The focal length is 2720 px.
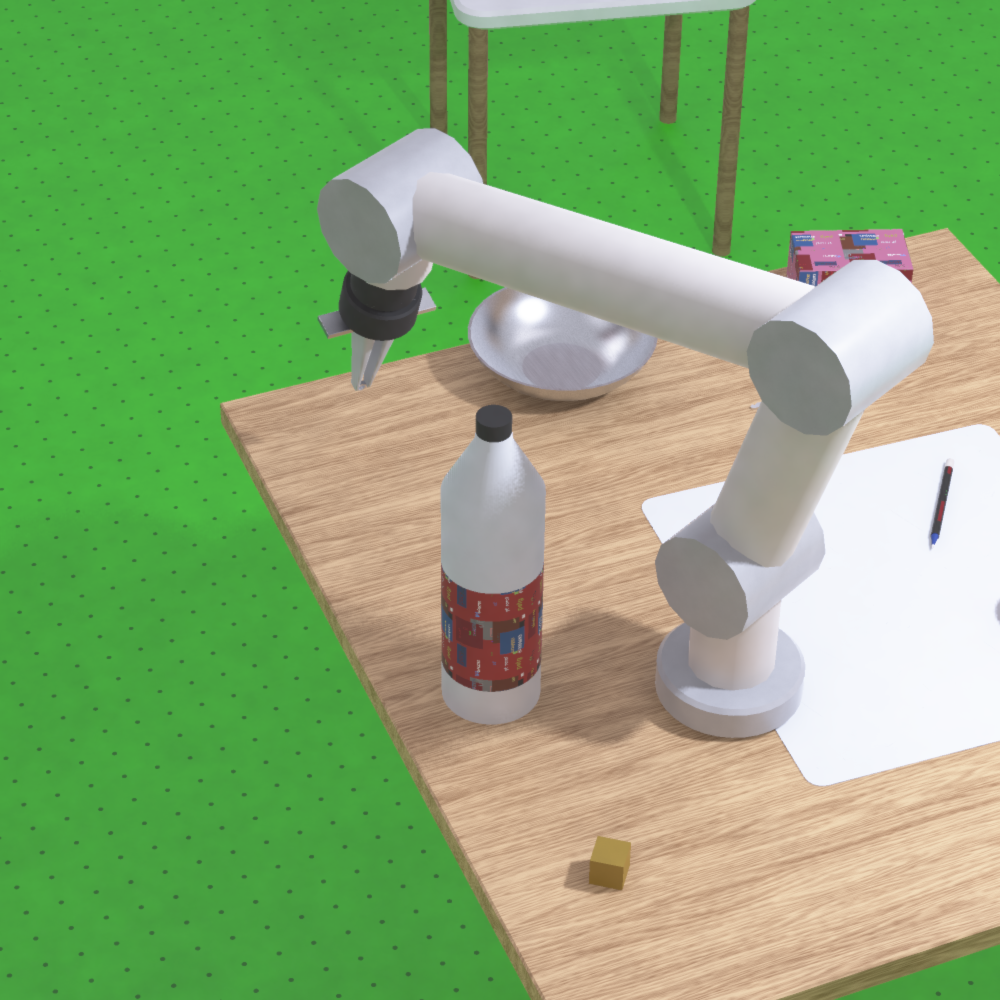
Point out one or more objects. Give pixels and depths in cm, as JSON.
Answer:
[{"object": "bowl", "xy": [554, 348], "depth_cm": 280.4}, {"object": "pen", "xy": [942, 501], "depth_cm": 261.5}]

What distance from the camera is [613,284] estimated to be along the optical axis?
86.56 inches

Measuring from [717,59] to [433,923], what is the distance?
6.452 ft

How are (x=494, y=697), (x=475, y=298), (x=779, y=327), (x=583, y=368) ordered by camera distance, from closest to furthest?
(x=779, y=327), (x=494, y=697), (x=583, y=368), (x=475, y=298)

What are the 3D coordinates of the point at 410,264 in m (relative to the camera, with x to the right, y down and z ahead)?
(-0.077, -0.203, 2.346)

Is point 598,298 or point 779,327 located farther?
point 598,298

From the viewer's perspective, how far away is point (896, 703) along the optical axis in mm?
2416

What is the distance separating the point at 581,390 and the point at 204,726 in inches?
36.32

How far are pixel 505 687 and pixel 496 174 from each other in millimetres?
2086

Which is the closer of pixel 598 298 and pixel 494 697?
pixel 598 298

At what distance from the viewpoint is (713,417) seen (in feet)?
8.943

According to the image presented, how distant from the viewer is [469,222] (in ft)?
7.501

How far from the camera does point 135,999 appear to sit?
3058mm

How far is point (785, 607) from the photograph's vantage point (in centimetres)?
251.0

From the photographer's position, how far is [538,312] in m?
2.823

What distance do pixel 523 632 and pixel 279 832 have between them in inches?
39.50

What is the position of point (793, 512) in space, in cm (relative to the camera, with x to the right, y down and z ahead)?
(23.9, 1.0, 222.0)

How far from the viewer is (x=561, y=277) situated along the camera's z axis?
2232mm
